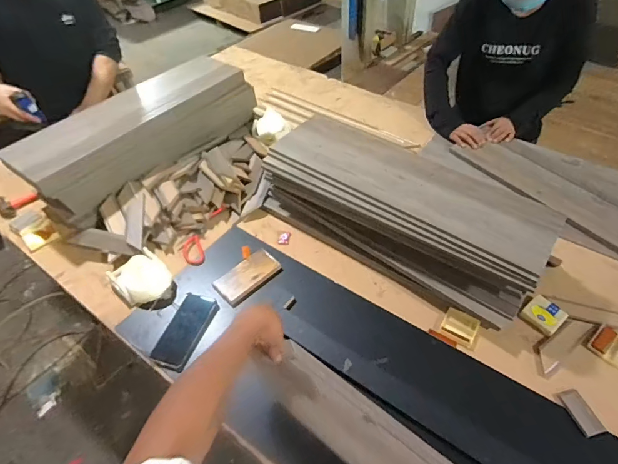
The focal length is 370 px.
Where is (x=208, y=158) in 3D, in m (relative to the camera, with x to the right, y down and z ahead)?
(-0.289, -0.213, 1.099)

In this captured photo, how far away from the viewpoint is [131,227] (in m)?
0.95

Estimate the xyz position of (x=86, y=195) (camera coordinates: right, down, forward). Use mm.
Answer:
(-566, -93, 989)

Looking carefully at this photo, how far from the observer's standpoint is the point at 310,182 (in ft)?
3.00

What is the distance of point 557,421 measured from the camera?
2.160ft

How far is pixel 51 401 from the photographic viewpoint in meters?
1.53

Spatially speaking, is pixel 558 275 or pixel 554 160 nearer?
pixel 558 275

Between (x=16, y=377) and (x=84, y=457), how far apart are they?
0.46m

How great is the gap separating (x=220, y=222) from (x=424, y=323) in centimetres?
59.2

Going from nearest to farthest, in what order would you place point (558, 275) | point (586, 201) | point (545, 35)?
point (558, 275)
point (586, 201)
point (545, 35)

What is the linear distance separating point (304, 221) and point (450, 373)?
50.7cm

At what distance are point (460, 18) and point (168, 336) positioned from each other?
123.3 cm

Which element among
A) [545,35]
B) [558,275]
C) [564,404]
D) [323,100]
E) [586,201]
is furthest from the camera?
[323,100]

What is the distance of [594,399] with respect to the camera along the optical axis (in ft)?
2.21

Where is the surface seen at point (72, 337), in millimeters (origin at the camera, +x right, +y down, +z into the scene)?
(-1031, 465, 1701)

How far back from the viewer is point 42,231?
103.5 cm

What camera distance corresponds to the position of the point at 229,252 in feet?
3.17

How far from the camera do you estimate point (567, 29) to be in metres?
1.05

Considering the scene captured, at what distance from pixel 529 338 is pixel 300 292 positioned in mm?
506

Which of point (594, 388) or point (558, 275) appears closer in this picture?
point (594, 388)

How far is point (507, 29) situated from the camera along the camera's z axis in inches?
44.05

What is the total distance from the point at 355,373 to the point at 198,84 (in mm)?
950
